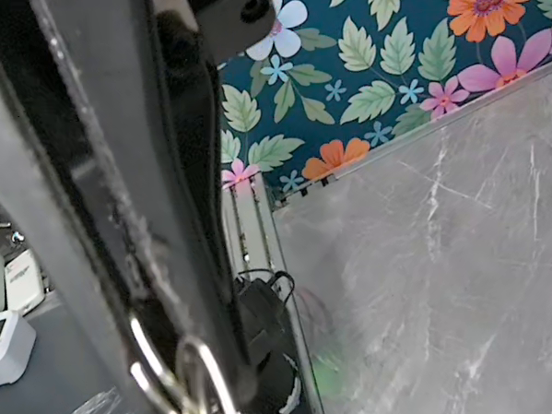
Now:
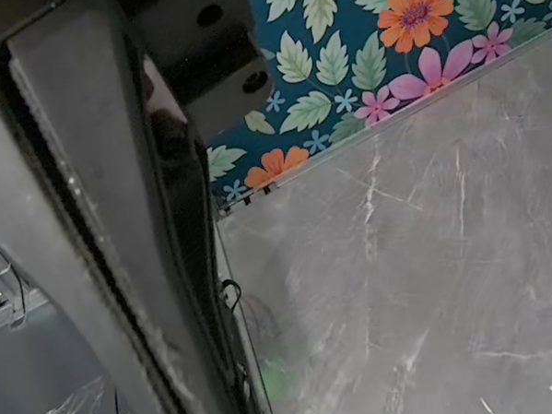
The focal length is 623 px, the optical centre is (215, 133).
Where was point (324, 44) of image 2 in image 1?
[389, 31]
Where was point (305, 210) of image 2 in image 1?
[364, 204]
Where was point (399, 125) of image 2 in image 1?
[468, 118]
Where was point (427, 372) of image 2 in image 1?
[492, 381]
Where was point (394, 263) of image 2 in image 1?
[460, 263]
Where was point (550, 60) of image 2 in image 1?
out of view
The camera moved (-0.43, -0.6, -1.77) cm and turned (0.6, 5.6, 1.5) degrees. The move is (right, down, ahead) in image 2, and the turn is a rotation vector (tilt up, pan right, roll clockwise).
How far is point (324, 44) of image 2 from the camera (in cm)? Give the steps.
Match in image 1: (389, 31)
Lens distortion: small, but non-square pixels can throw off triangulation
Estimated depth ≈ 81.3 cm
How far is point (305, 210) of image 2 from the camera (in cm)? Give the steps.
Match in image 1: (364, 204)
Lens distortion: small
Corrected for the turn = (364, 204) rotated by (-0.6, -5.6, -1.5) degrees = (303, 206)
Disparity in y = 206 - 210 = -4 px, too small to triangulate
Estimated depth ≈ 75.4 cm
